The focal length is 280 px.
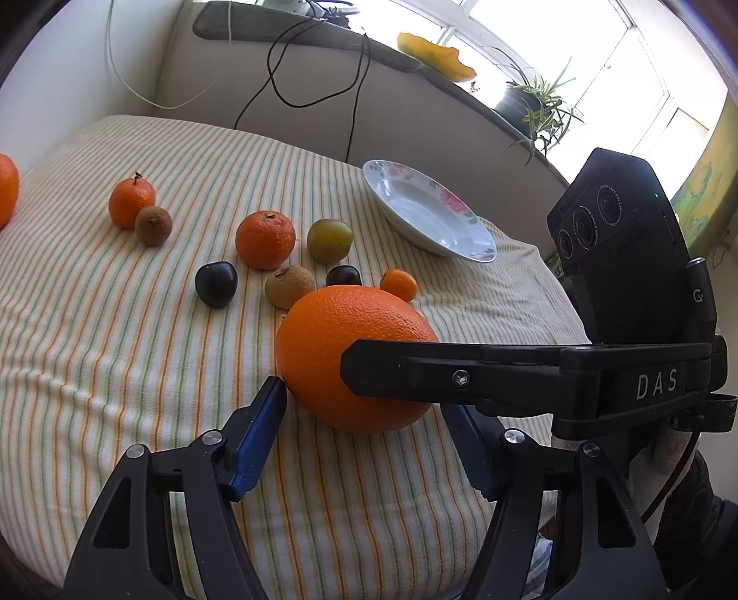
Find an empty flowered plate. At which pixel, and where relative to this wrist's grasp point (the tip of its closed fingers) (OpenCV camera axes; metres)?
(461, 245), offset (0.111, -0.105, 0.172)

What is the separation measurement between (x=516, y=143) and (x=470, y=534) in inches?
27.03

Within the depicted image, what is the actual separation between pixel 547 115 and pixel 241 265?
2.071ft

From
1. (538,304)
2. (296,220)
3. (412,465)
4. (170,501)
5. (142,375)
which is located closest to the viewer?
(170,501)

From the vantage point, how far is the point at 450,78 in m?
0.405

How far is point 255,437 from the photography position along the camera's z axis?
0.077 meters

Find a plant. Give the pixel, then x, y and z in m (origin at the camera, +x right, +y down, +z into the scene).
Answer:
[532,113], at (0.341, -0.390, 0.396)

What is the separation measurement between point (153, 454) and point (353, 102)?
54.4 cm

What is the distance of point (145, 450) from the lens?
0.192 feet

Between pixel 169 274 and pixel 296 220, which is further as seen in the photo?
pixel 296 220

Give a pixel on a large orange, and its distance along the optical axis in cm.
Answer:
(317, 351), 9.7 cm

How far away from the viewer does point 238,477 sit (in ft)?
0.199

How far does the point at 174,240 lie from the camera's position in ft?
0.495

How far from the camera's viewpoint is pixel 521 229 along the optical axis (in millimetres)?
703

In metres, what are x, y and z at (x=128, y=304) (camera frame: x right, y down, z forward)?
(-0.123, -0.001, 0.112)

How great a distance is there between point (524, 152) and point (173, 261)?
2.282 ft

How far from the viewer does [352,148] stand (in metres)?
0.493

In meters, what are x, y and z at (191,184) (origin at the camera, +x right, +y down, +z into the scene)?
(-0.142, -0.101, 0.188)

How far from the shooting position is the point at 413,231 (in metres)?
0.234

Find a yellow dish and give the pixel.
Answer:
(434, 51)
